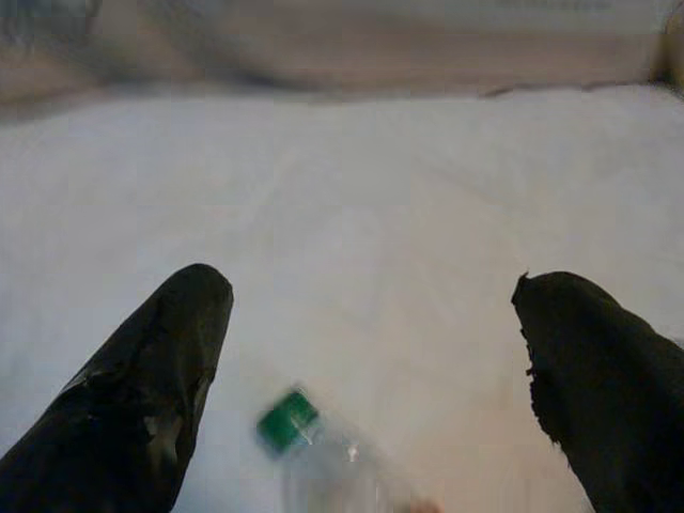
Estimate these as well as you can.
Depth comparison between the green cap and the spot at pixel (377, 257): which is farther? Tell me briefly. Answer: The spot at pixel (377, 257) is more distant.
